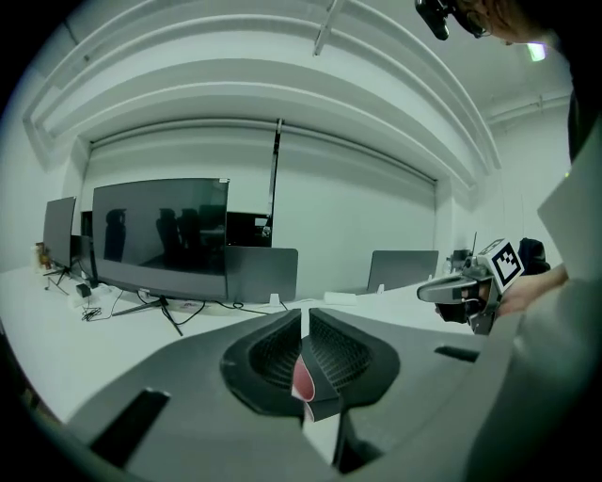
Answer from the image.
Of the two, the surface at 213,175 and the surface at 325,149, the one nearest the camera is the surface at 213,175.
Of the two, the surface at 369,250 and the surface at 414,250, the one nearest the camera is the surface at 414,250.
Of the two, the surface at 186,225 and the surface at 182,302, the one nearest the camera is the surface at 186,225.
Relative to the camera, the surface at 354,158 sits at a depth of 945 mm.
